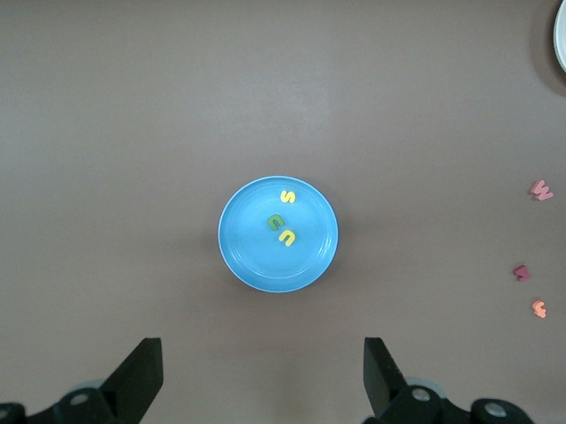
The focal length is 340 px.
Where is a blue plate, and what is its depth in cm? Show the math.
Position in the image: (278, 229)
Endpoints: (218, 234), (338, 234)
Apparent size = 338 − 218 = 120 px
Real size ≈ 19.7 cm
Distance = focal length × real size ÷ apparent size = 340 × 19.7 ÷ 120 = 55.8 cm
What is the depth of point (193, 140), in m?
0.56
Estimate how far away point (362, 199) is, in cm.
58.3
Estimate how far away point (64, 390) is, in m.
0.64
